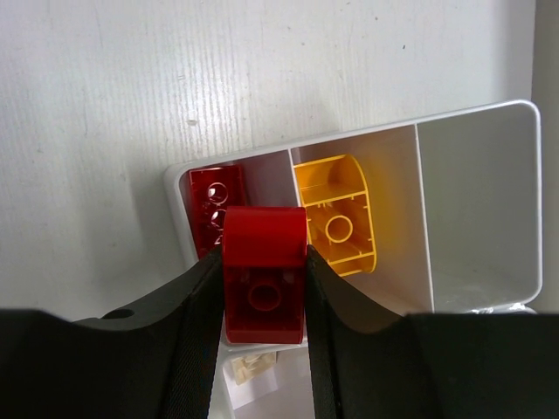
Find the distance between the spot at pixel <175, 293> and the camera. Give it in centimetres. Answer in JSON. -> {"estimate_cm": 9.1}
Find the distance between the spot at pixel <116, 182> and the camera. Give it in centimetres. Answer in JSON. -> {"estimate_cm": 20.3}
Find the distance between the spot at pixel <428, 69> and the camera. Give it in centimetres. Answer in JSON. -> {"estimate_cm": 28.7}
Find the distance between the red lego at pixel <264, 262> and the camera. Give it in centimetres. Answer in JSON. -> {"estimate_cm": 12.6}
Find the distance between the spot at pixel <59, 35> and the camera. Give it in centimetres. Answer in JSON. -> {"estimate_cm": 18.1}
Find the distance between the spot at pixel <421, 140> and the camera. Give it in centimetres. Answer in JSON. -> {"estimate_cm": 19.1}
